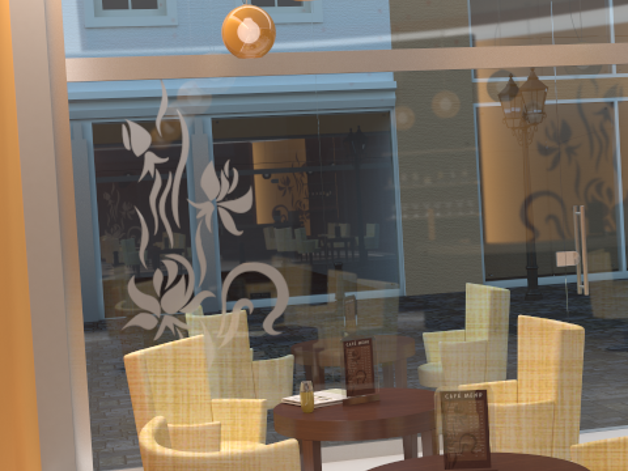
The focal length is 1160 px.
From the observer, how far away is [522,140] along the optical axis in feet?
25.3

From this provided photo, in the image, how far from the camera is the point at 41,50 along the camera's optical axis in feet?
23.1

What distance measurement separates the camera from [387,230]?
754 centimetres

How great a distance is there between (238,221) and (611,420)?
114 inches

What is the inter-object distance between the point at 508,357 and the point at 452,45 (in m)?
2.11

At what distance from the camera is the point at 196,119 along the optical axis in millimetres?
7307

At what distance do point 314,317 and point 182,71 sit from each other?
1761 millimetres

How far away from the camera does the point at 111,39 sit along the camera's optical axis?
7207mm

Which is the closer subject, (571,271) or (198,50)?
(198,50)

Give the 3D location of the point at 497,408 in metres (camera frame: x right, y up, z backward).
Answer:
(0.87, -0.82, -5.45)

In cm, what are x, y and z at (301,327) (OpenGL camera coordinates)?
(-8, -59, -745)

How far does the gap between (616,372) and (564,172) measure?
142 centimetres

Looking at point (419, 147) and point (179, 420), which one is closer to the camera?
point (179, 420)

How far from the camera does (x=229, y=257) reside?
7363mm

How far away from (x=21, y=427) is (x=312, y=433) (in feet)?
4.83

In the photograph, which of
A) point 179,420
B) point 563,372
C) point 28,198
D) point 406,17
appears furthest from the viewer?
point 406,17

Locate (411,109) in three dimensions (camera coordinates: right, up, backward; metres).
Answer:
(0.64, 0.82, -7.56)

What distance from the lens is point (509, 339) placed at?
7.71 metres

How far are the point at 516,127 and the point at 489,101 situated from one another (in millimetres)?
252

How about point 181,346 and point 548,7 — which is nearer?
point 181,346

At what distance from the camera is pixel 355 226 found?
7.50 meters

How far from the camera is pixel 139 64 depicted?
23.7 ft

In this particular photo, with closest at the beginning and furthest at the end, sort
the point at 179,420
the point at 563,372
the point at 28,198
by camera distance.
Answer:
the point at 563,372
the point at 179,420
the point at 28,198
